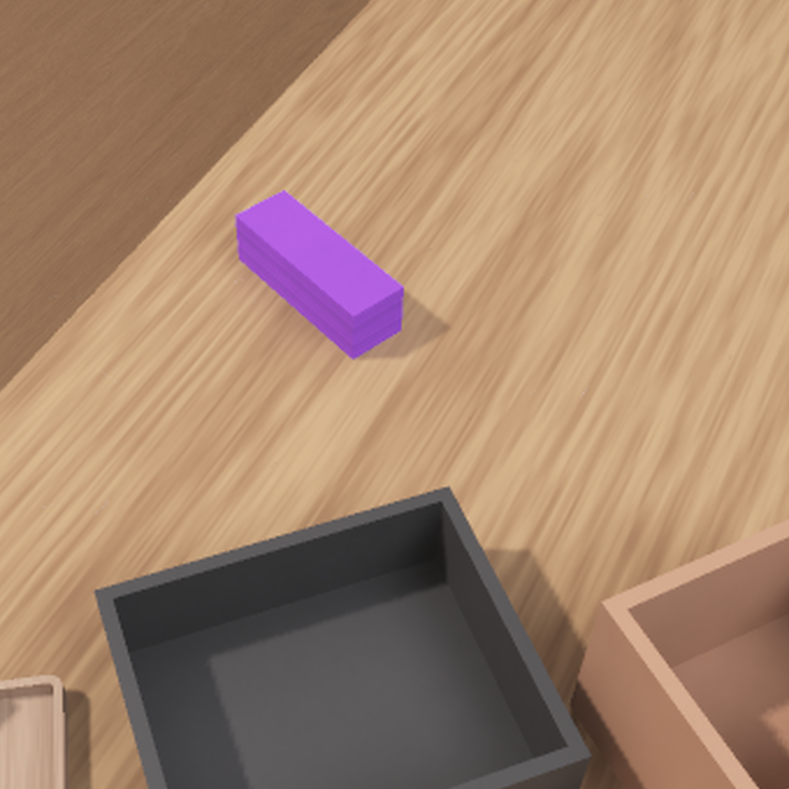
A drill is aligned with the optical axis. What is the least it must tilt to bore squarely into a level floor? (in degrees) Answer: 42°.
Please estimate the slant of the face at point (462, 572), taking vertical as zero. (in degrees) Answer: 1°.
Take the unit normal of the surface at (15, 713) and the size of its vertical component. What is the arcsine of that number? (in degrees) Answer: 90°.
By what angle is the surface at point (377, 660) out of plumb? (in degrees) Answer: 90°.
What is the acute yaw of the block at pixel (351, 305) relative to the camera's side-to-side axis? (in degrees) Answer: 49°.
